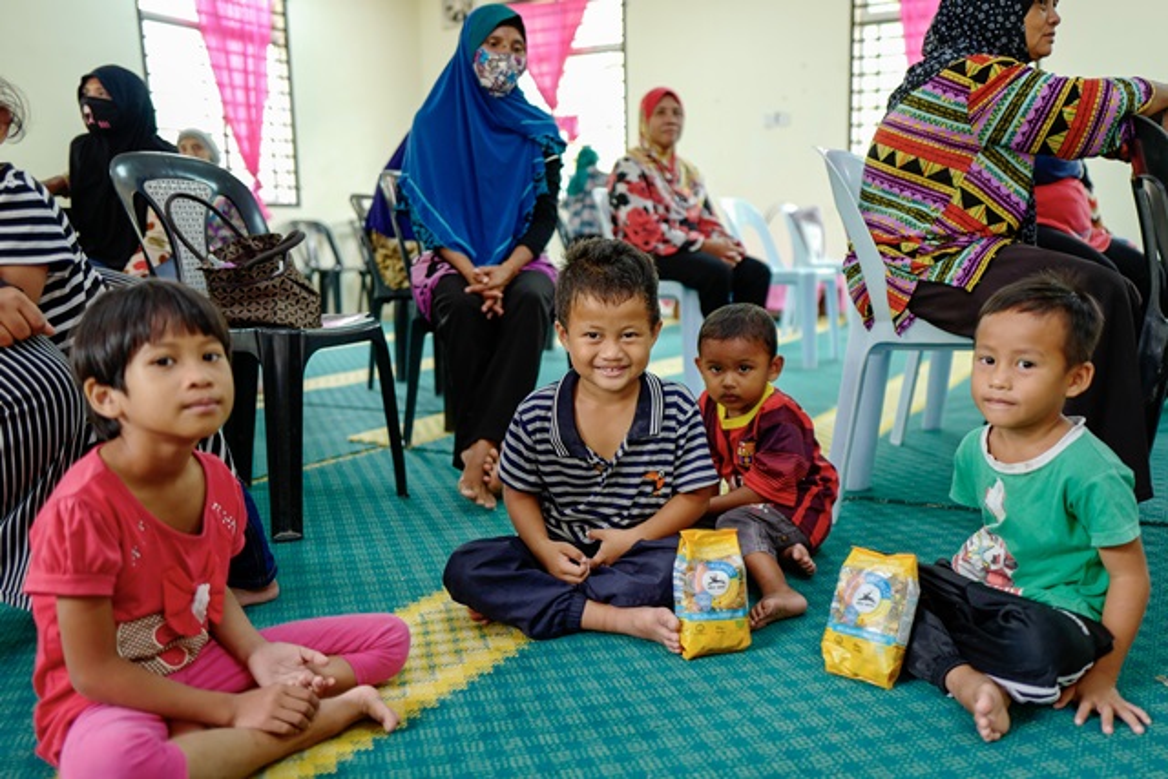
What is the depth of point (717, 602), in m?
1.313
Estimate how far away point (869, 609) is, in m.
1.223
